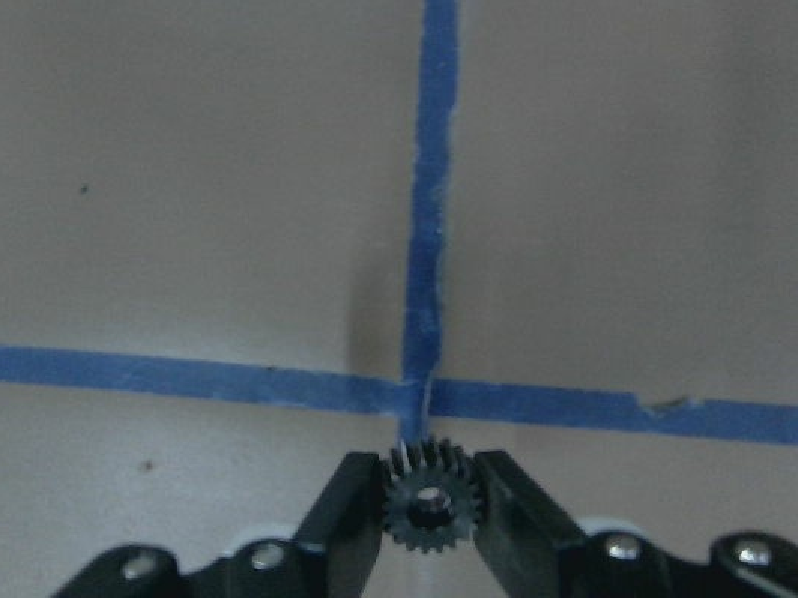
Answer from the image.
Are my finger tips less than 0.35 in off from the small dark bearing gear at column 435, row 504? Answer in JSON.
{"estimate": false}
